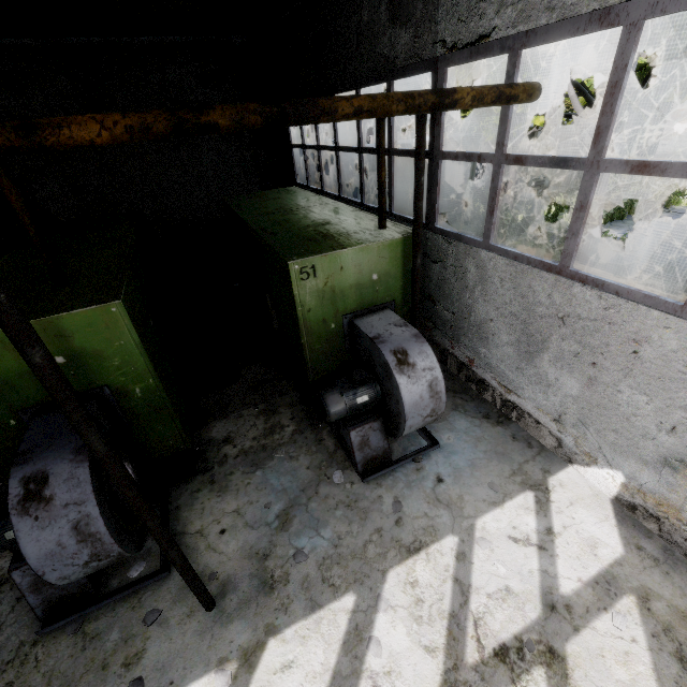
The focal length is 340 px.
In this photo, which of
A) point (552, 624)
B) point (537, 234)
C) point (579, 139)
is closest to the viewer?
point (552, 624)

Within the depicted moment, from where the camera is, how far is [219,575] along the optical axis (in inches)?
162

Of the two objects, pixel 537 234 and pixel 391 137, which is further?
pixel 537 234

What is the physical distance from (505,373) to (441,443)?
5.10 ft

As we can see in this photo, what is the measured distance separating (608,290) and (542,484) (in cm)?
272

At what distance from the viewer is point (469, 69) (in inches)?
663

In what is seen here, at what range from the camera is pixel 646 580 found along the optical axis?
147 inches

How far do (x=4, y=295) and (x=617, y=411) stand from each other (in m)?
5.63

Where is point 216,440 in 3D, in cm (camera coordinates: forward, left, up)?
(593, 220, -168)

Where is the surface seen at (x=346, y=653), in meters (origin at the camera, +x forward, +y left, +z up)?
(3.43, -0.03, -3.09)

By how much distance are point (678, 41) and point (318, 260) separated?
121ft

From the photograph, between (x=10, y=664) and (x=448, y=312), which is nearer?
(x=10, y=664)

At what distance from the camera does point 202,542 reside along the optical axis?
14.7 ft

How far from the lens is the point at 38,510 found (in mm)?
3137

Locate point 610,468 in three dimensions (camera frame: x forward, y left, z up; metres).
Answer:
(4.40, -3.42, -1.60)

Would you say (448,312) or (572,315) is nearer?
(572,315)

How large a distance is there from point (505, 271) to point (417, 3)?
4127 mm

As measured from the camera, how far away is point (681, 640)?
331 centimetres

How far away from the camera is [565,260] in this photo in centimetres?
418

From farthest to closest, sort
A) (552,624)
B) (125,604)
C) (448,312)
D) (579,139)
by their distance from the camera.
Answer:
(579,139) > (448,312) > (125,604) > (552,624)

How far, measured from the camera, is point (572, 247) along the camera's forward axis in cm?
405

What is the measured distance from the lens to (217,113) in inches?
69.9

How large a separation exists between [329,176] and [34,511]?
1767 centimetres
